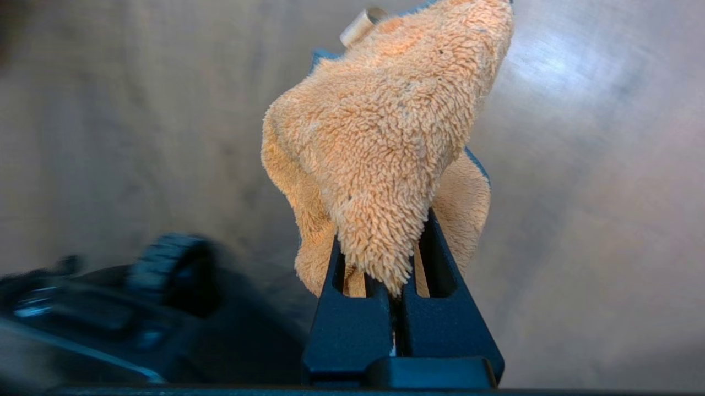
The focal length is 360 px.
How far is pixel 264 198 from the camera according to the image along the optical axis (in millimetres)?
531

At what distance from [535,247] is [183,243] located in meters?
0.494

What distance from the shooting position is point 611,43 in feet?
1.097

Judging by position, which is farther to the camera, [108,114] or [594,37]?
[108,114]

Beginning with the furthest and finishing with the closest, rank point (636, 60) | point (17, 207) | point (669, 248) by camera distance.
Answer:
point (17, 207)
point (669, 248)
point (636, 60)

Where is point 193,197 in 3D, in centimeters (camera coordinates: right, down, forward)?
(-25.5, -0.5, 56.3)

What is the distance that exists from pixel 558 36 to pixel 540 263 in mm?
269

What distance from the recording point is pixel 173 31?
0.451 m

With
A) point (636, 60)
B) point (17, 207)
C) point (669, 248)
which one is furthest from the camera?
point (17, 207)

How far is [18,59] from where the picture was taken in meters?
0.516

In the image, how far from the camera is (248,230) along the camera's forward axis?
0.565 meters

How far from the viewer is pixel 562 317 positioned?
1.576ft

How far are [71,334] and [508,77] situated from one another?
21.36 inches

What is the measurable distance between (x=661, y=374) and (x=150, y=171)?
799mm

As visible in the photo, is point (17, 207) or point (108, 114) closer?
point (108, 114)

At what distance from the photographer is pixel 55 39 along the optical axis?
1.611 feet

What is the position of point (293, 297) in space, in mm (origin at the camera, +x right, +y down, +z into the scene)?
(-103, 165, 601)

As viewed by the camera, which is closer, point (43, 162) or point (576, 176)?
point (576, 176)

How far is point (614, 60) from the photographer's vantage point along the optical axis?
33.9cm

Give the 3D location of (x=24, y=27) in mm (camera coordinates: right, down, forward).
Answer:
(-460, -243, 492)

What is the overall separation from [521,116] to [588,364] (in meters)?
0.380

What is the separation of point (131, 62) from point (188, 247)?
10.66 inches

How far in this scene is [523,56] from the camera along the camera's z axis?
14.12 inches
